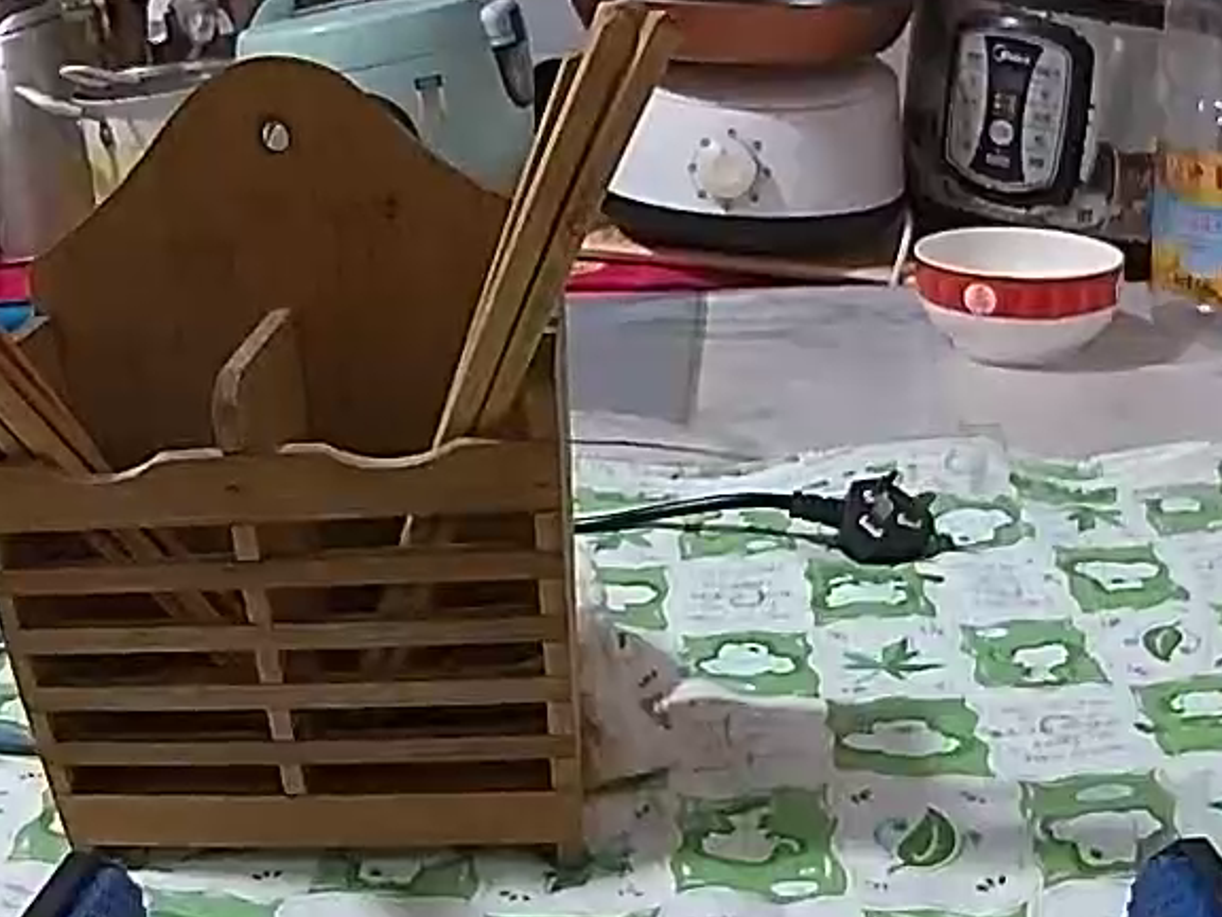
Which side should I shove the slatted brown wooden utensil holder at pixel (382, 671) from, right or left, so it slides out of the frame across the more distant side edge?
left
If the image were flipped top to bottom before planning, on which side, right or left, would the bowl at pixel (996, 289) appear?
right
